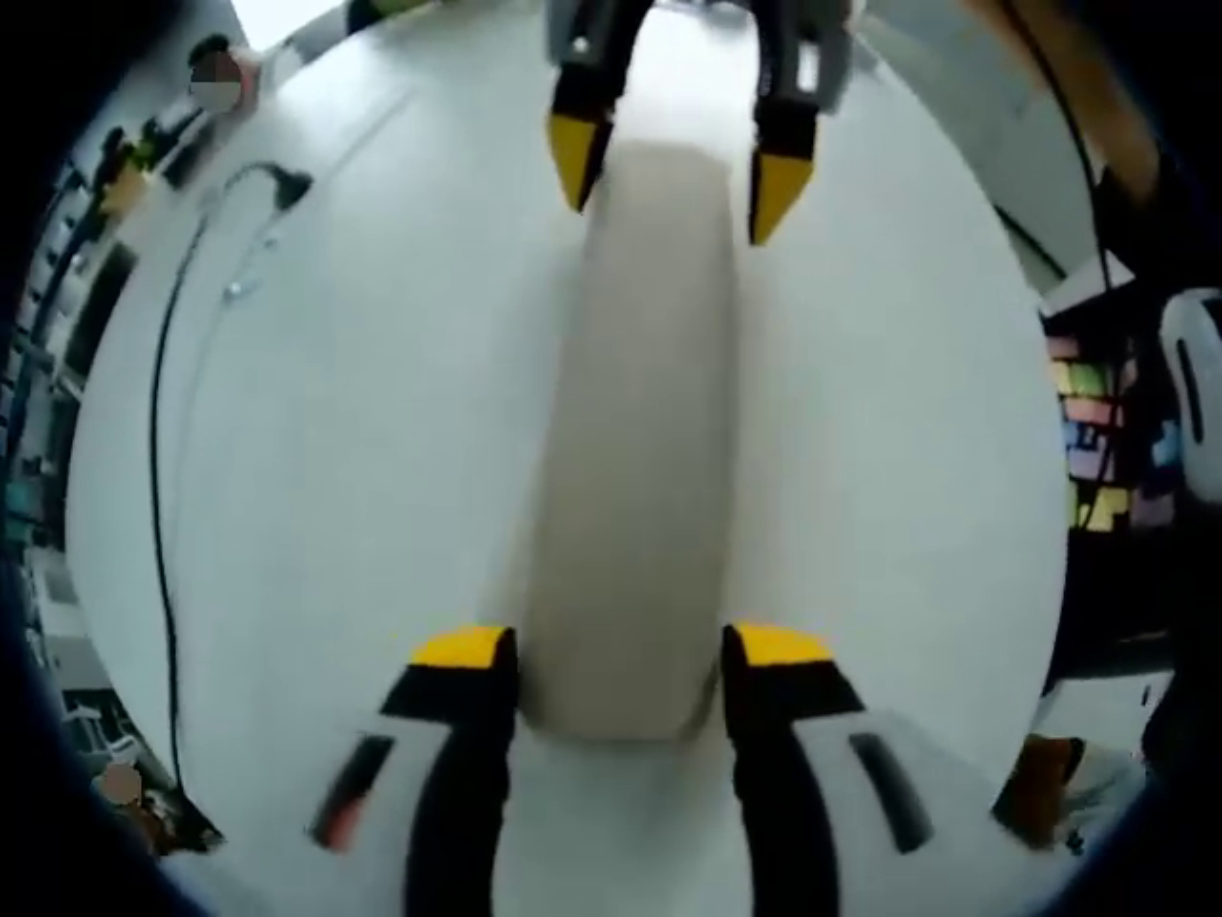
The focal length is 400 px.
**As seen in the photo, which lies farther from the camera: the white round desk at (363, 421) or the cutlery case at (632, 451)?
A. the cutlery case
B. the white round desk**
B. the white round desk

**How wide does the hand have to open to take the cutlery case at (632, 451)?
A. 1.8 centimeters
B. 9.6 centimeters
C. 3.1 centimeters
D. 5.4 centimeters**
D. 5.4 centimeters

